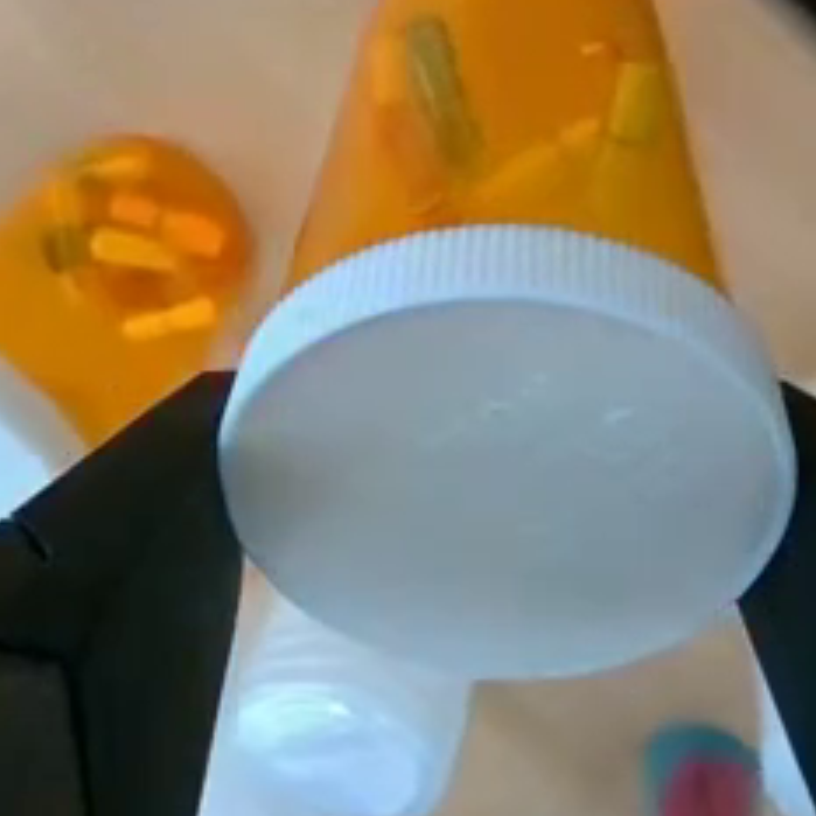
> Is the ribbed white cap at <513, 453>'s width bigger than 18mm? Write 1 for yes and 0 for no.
1
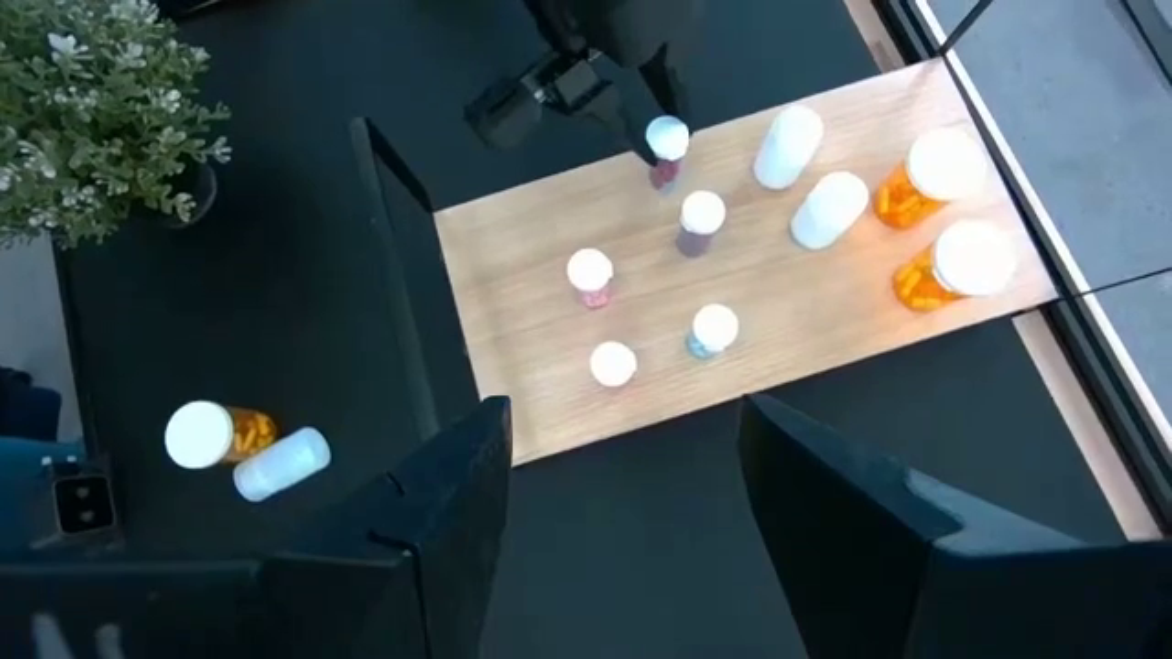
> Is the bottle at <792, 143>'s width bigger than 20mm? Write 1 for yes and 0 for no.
1
